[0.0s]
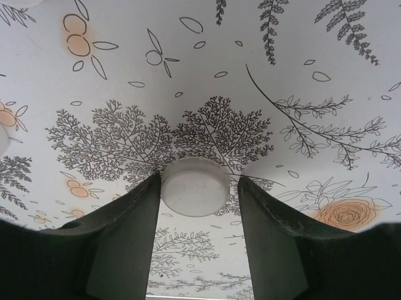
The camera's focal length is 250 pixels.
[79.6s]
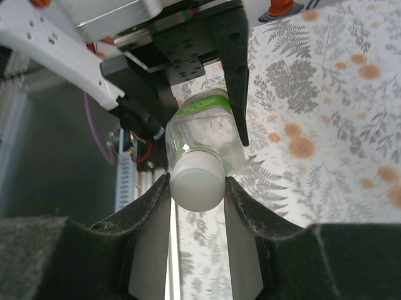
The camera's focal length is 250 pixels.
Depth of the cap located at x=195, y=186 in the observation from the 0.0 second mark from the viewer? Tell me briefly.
I'd estimate 0.139 metres.
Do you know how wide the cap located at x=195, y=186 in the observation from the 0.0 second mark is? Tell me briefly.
Something like 0.039 metres.
